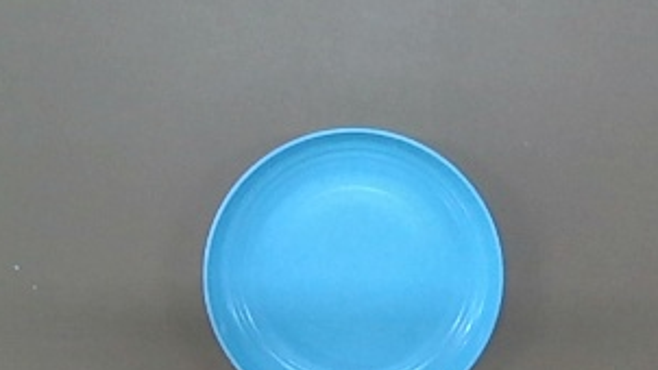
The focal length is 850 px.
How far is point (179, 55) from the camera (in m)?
0.565
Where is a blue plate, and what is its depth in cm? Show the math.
Position in the image: (354, 247)
Opposite edges: (205, 276), (502, 276)
Size in the image = 502 − 205 = 297 px
Actual size ≈ 19.5 cm
Depth = focal length × actual size ÷ size in the image = 850 × 19.5 ÷ 297 = 55.8 cm
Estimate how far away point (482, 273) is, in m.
0.565
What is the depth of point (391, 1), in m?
0.565
